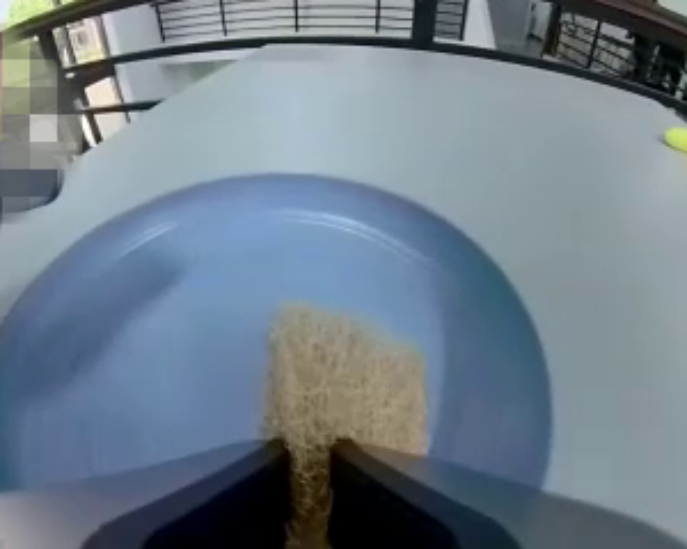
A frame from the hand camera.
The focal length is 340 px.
Which is the more faraway one, the spot at pixel [546, 165] or the sponge at pixel [335, 378]? Answer: The spot at pixel [546, 165].
From the spot at pixel [537, 131], how far is the spot at pixel [566, 241]? A rough figure will do. Answer: 243mm.
Estimate the distance from the camera to the spot at pixel [504, 239]. A rough figure will do. Answer: 239mm.
